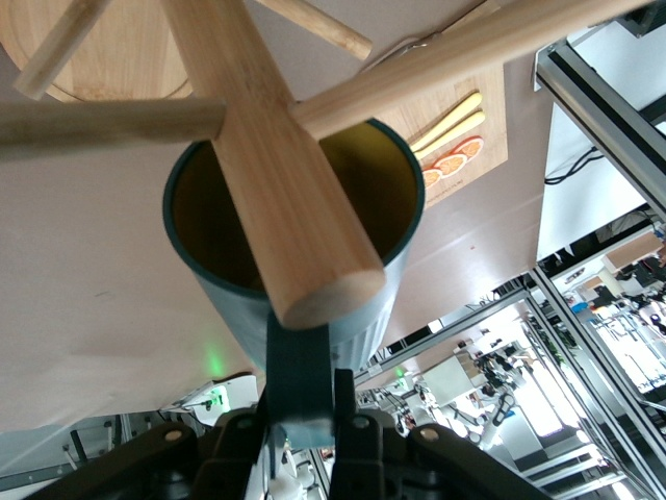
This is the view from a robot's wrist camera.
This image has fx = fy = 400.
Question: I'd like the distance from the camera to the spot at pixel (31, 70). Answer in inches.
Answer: 6.6 in from the camera.

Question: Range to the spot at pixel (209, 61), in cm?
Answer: Roughly 10.5 cm.

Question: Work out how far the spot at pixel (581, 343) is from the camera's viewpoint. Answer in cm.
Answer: Roughly 145.3 cm from the viewpoint.

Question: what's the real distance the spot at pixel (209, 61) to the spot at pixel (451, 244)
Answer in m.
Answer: Around 0.923 m, point to point.

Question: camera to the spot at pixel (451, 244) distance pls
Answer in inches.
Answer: Estimated at 38.3 in.

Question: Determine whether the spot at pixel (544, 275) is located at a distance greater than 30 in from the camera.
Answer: Yes

